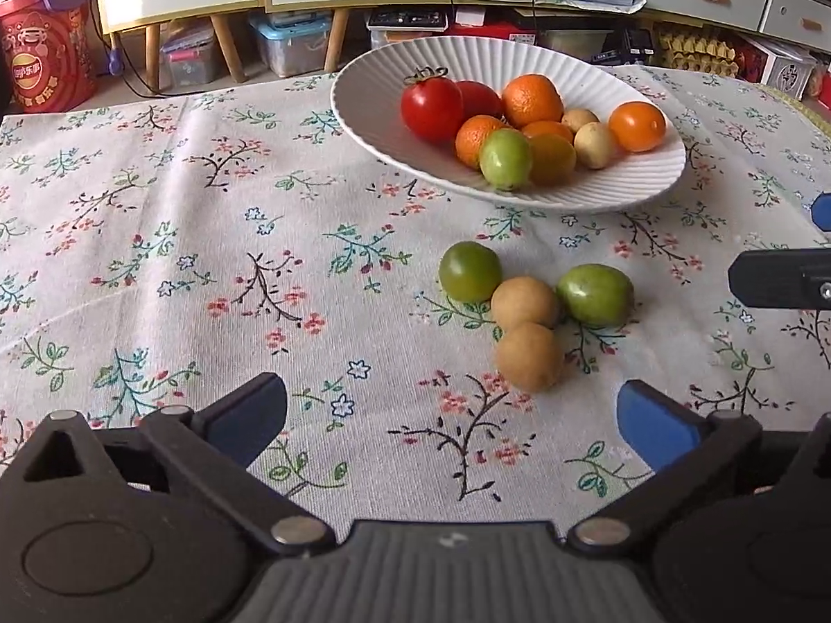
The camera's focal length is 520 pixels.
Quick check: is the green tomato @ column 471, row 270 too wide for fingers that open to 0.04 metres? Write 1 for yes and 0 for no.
0
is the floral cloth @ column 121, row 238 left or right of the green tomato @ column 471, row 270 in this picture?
left
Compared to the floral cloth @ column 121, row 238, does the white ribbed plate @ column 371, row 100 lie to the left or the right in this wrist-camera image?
right
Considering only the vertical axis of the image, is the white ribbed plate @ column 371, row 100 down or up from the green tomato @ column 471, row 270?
up
